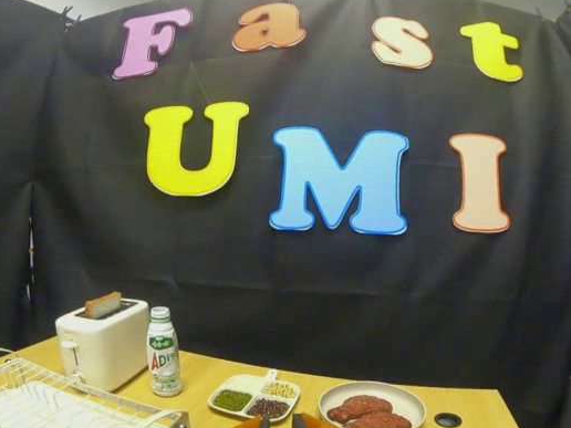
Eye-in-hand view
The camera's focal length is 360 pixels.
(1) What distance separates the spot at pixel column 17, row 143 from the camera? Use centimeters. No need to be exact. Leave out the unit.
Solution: 91
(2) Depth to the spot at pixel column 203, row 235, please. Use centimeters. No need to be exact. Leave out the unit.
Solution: 95
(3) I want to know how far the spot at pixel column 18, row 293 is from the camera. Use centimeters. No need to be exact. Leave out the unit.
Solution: 93
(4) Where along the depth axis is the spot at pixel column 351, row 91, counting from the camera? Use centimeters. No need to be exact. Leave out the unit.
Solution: 93
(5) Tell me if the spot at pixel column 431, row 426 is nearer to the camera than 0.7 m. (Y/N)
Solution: Y.
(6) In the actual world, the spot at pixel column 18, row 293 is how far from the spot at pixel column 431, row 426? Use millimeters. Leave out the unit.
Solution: 1233
